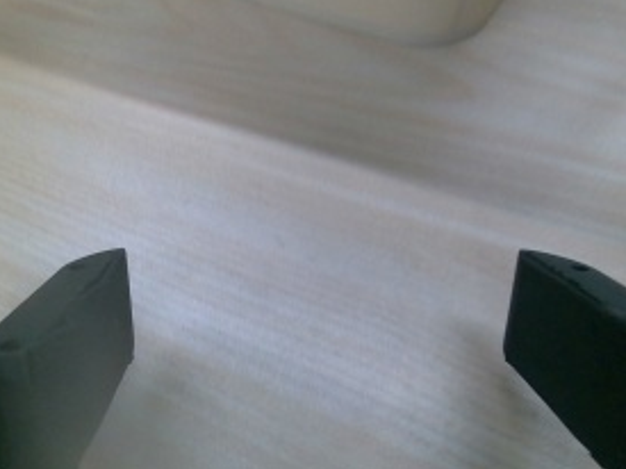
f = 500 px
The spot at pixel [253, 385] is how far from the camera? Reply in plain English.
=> 4.4 inches or so.
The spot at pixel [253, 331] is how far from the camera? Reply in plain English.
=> 4.7 inches or so.
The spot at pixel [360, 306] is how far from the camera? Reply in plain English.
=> 4.8 inches or so.
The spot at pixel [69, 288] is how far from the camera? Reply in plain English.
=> 3.0 inches or so.
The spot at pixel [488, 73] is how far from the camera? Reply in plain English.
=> 6.6 inches or so.
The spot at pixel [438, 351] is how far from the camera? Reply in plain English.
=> 4.6 inches or so.
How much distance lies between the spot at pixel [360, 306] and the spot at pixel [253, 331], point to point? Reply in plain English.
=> 1.1 inches
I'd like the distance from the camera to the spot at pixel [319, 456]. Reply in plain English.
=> About 4.1 inches from the camera.
